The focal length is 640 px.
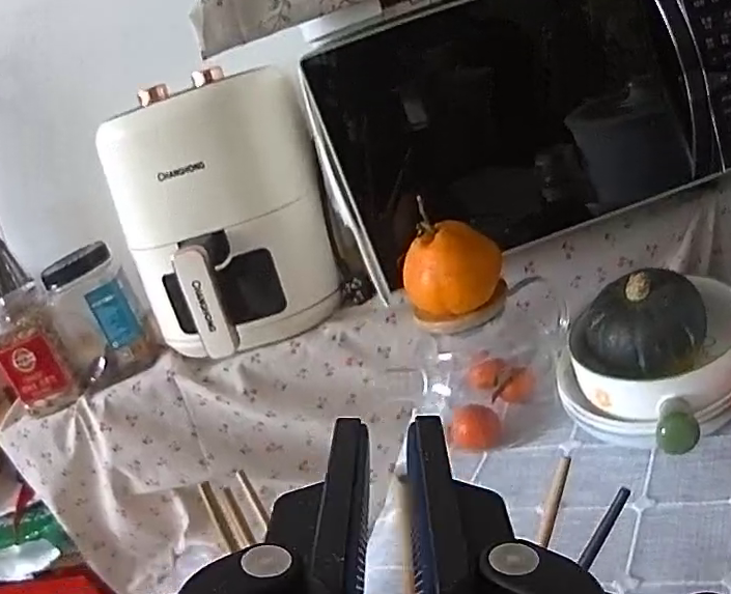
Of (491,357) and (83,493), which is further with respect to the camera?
(83,493)

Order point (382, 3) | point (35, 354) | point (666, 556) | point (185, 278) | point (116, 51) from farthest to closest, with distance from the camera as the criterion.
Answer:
point (116, 51) → point (35, 354) → point (185, 278) → point (382, 3) → point (666, 556)

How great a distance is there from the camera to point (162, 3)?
787mm

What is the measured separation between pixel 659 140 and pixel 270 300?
16.89 inches

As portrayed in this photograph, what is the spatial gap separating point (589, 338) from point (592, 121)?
216 millimetres

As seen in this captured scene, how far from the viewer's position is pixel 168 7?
78.9 centimetres

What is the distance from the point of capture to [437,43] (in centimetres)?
52.3

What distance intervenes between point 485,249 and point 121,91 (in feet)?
2.014

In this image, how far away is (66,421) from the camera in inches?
27.36

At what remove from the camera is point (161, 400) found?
0.690m

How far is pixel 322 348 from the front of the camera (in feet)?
2.220

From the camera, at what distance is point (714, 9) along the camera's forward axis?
19.68 inches

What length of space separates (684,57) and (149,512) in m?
0.777

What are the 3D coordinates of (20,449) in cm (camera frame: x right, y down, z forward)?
(-43.7, 19.5, 71.0)

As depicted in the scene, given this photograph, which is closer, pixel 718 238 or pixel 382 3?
pixel 382 3

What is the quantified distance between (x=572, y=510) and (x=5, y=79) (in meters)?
0.927

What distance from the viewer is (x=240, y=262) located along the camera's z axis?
25.56 inches

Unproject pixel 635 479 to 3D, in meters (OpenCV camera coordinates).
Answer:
(0.196, 0.135, 0.426)

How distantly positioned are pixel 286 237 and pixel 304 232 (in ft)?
0.076

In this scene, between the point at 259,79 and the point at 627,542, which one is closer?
the point at 627,542

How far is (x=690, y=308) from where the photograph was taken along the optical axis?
43.5 cm

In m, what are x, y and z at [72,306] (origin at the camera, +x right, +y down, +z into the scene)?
(-0.342, 0.013, 0.690)

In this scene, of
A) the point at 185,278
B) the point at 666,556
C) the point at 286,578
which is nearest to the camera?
the point at 286,578
